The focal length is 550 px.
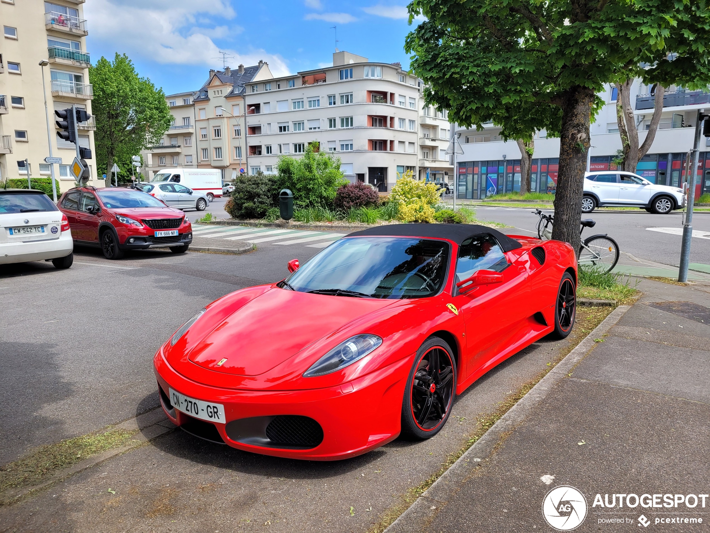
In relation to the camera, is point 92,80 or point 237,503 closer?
point 237,503

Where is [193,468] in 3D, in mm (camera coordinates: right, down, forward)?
(-922, 1153, 3119)

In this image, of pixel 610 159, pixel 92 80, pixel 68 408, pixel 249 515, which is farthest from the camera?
pixel 92 80

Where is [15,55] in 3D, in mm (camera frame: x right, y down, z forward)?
(-26559, -16453, 42625)

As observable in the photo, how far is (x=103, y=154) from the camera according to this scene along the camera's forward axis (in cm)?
5609

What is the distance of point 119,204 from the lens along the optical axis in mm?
12172

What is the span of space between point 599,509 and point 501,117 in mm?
6743

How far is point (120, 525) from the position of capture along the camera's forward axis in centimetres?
258

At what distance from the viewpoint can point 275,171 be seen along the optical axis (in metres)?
21.7

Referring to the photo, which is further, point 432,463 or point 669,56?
point 669,56

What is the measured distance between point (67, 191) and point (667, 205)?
22.7 m

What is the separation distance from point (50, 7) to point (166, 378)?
53.4m

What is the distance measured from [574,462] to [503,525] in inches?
31.7

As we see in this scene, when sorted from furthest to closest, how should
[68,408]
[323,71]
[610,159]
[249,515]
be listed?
[323,71]
[610,159]
[68,408]
[249,515]

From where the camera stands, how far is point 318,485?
115 inches

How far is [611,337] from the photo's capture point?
18.3ft

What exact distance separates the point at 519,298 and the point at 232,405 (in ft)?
8.80

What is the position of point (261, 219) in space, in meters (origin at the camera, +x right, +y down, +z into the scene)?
(-3.24, -1.62, 18.94)

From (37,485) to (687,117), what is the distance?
44.5 metres

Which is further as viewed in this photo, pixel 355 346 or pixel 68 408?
pixel 68 408

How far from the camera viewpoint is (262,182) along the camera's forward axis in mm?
19188

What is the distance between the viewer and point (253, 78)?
237 ft

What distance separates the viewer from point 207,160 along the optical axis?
78.1 meters
